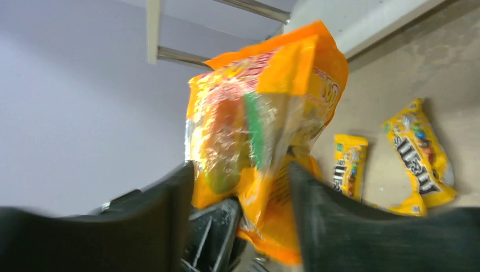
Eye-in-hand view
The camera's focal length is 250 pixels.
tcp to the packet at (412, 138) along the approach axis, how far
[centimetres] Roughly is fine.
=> ~10 cm.
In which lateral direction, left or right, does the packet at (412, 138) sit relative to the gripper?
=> Right.
